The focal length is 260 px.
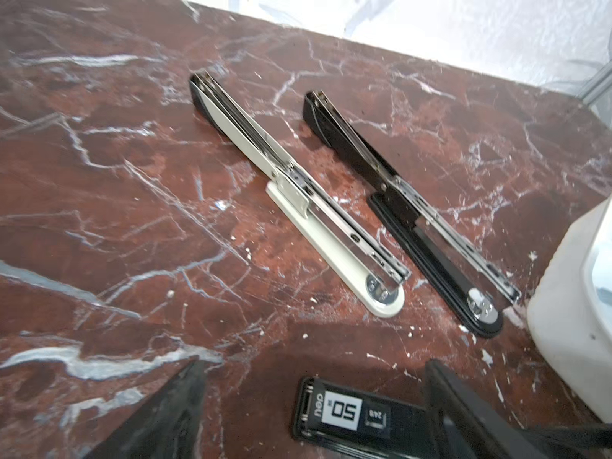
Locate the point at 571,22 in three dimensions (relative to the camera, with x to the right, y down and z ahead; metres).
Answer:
(0.523, -0.381, 0.489)

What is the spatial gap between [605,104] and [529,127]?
350 millimetres

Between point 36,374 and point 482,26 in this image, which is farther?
point 482,26

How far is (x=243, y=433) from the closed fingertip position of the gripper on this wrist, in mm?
92

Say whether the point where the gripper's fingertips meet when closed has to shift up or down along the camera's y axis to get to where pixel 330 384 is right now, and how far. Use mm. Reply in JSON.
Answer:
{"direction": "down", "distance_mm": 37}

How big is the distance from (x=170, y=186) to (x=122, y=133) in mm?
75

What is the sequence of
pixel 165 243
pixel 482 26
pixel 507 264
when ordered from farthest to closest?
pixel 482 26 > pixel 507 264 > pixel 165 243

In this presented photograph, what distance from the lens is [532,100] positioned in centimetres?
49.8

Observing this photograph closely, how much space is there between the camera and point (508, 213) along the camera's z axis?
1.003 ft

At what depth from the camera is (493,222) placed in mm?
291

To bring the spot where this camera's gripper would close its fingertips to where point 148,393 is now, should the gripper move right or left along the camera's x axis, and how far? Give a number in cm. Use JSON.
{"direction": "left", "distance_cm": 9.4}

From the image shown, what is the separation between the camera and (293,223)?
0.235 m

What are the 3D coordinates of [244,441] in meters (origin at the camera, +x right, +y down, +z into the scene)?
(-0.035, 0.114, 0.150)

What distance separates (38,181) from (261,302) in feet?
0.636

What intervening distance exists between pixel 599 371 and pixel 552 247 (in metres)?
0.160

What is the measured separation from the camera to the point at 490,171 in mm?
341

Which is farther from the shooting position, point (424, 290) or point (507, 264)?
point (507, 264)

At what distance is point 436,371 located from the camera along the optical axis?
84 mm

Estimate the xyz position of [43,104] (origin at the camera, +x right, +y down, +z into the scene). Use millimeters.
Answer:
(-241, -108, 244)

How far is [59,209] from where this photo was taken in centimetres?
19.7

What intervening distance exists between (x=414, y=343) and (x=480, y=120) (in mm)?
380

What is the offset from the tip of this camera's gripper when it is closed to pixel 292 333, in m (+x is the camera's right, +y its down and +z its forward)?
(-0.012, 0.019, 0.092)

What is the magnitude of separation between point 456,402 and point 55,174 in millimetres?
293

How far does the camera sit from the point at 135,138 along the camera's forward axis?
24.6 cm

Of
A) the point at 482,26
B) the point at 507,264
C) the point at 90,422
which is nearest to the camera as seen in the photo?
the point at 90,422

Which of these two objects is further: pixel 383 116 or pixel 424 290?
pixel 383 116

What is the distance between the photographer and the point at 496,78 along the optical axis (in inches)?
20.27
